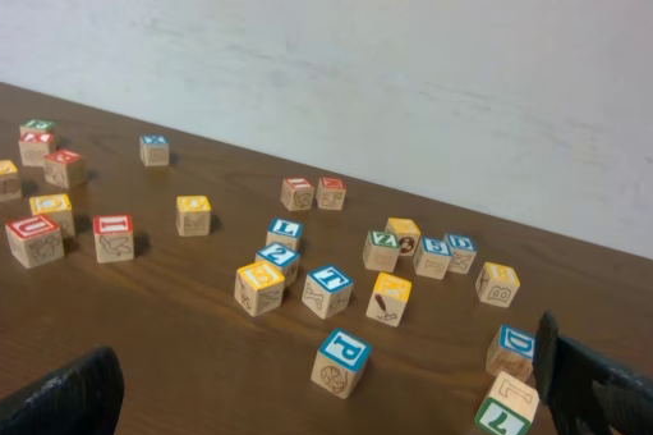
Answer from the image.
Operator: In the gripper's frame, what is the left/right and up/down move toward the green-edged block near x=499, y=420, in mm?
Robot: Go 120 mm right and 167 mm down.
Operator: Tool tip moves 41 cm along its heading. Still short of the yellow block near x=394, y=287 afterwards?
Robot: no
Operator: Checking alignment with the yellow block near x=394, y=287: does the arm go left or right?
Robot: Right, as far as I can tell.
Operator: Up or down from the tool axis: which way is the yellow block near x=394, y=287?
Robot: You'd move down.
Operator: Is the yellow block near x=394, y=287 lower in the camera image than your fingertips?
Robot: No.
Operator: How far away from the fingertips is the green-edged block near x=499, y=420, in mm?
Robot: My estimate: 245 mm.
